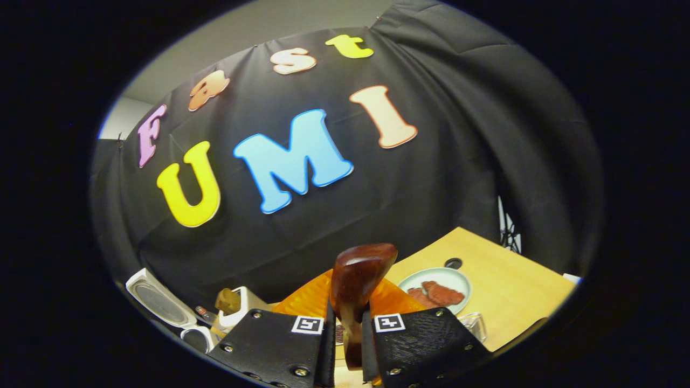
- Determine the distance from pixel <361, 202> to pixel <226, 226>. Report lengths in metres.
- 0.494 meters
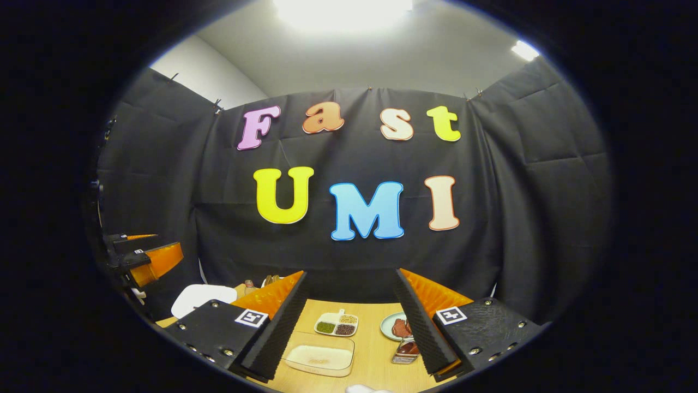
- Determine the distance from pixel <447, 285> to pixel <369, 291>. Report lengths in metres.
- 0.414 meters
